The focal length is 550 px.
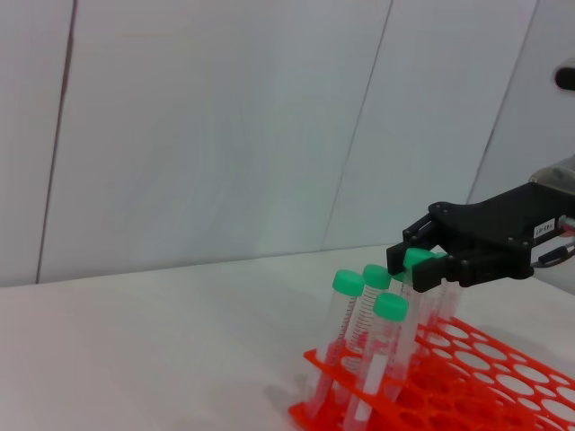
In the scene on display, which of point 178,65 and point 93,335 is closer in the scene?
point 93,335

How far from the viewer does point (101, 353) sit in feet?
1.387

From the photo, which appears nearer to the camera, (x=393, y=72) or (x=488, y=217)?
(x=488, y=217)

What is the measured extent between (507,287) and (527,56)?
403mm

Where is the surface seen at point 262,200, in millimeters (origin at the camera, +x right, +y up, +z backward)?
(-23, 21, -663)

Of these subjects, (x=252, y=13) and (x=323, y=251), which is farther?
(x=323, y=251)

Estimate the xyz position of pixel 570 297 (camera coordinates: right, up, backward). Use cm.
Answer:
(46.1, -12.8, -88.1)

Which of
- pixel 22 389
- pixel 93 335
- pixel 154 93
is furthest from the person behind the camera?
pixel 154 93

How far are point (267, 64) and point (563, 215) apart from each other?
337 mm

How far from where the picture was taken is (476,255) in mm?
364

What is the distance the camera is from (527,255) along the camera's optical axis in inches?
14.11

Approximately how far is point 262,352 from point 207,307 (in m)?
0.084

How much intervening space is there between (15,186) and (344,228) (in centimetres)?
46.1

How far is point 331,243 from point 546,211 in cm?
42.7

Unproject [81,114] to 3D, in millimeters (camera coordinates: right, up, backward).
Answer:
(-173, 90, -477)

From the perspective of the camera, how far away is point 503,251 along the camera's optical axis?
364 millimetres

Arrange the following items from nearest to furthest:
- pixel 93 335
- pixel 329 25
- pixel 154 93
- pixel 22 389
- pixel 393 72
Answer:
1. pixel 22 389
2. pixel 93 335
3. pixel 154 93
4. pixel 329 25
5. pixel 393 72

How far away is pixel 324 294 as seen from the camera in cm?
63.8

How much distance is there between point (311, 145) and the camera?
0.683 m

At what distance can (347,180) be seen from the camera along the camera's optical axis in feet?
2.490

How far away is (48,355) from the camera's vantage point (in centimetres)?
40.5

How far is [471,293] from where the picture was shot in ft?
2.548

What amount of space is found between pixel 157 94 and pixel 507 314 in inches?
20.78
